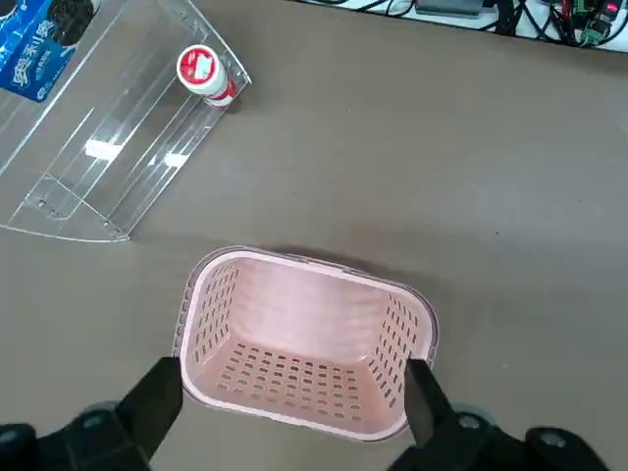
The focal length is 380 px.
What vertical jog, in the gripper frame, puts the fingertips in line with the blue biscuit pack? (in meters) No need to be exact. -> 0.21m up
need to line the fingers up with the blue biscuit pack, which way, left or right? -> left
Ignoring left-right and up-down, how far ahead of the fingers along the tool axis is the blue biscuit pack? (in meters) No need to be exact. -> ~0.21m
